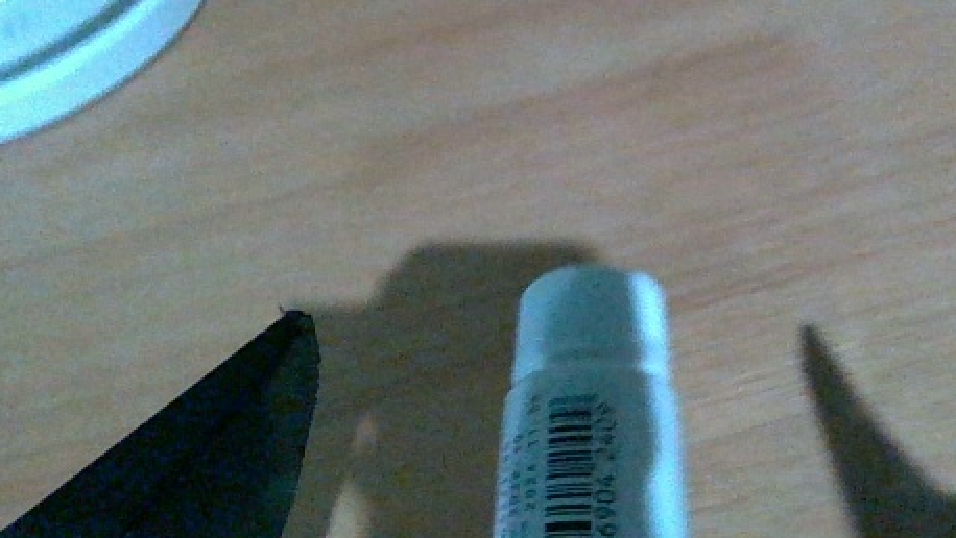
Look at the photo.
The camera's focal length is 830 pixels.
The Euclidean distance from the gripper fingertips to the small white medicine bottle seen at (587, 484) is 0.02 meters.
